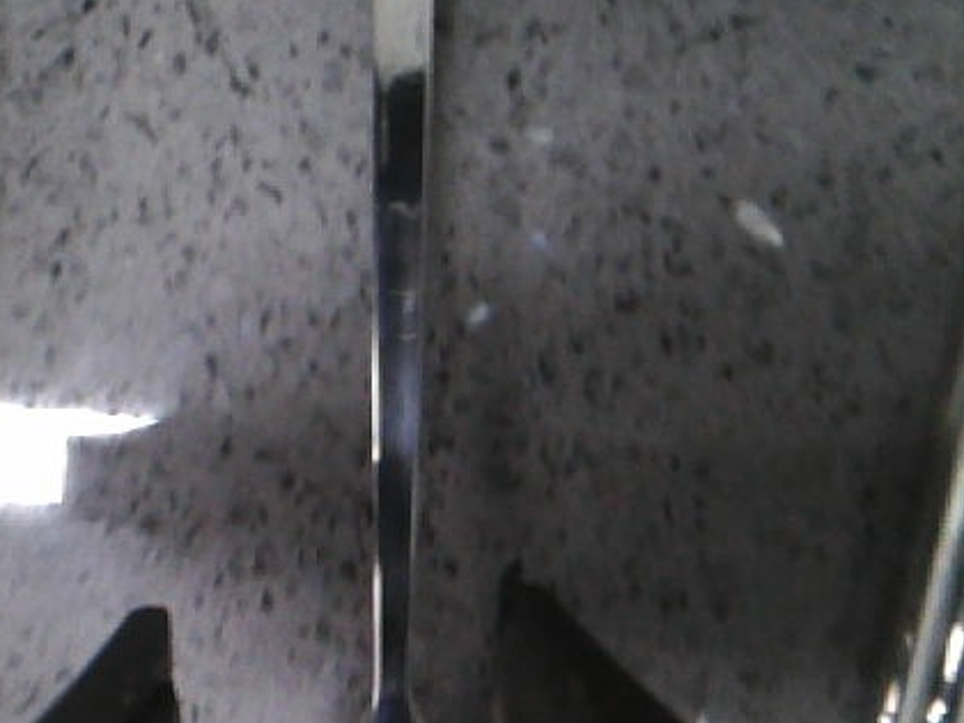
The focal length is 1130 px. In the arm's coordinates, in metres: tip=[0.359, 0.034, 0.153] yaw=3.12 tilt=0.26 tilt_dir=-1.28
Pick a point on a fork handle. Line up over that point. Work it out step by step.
Fork handle: pixel (398, 432)
Where the gripper would land: (365, 578)
Error right in the image ≈ 0.005 m
Error up in the image ≈ 0.020 m
Image right, in the arm's axes = (cos(yaw), sin(yaw)) = (cos(3.12), sin(3.12)) = (-1.000, 0.022)
Image up, in the arm's axes = (-sin(yaw), cos(yaw)) = (-0.022, -1.000)
Move = error right × image right + error up × image up = 0.005 × (-1.000, 0.022) + 0.020 × (-0.022, -1.000) = (-0.005, -0.020) m
New position = tip + move = (0.359, 0.034) + (-0.005, -0.020) = (0.354, 0.014) m
Length of the move = √((-0.005)² + (-0.020)²) = 0.021 m
Lined up before the move (within 0.02 m)? 0.021 ≥ 0.02, so no
